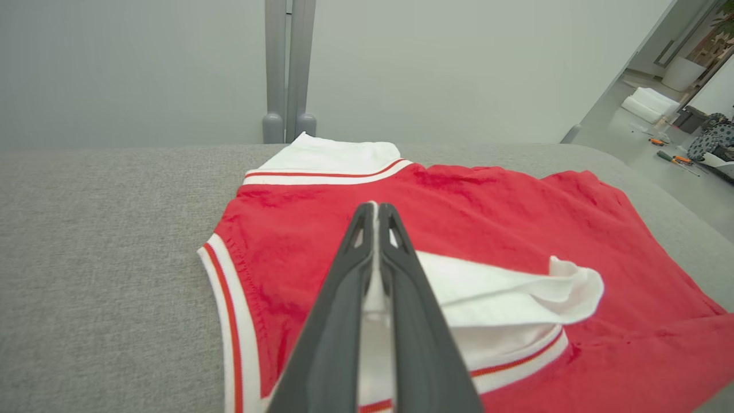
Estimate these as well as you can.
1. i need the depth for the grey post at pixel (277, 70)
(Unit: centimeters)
51.0 centimeters.
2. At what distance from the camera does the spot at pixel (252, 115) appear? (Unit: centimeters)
55.2 centimeters.
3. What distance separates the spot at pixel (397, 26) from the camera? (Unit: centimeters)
52.4 centimeters.
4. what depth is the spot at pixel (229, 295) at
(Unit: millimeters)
156 millimeters.
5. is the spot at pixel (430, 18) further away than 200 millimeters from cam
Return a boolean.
True
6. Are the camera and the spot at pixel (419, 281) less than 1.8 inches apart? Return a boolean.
False
